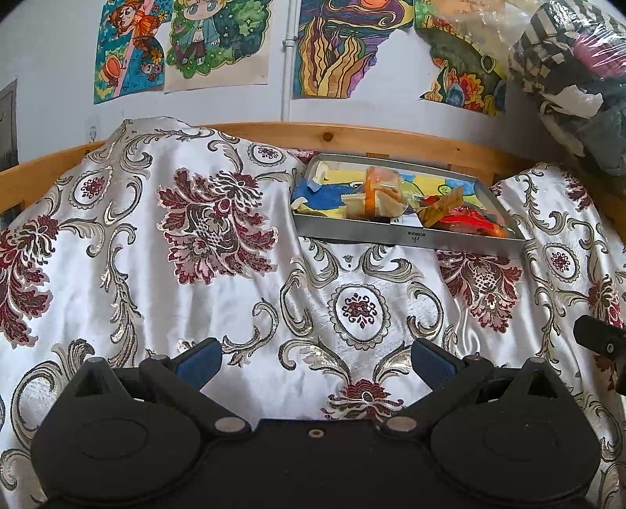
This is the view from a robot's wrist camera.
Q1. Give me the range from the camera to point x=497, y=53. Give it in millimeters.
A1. 367

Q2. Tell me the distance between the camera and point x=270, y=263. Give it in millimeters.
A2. 333

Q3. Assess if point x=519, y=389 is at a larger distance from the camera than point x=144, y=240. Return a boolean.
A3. False

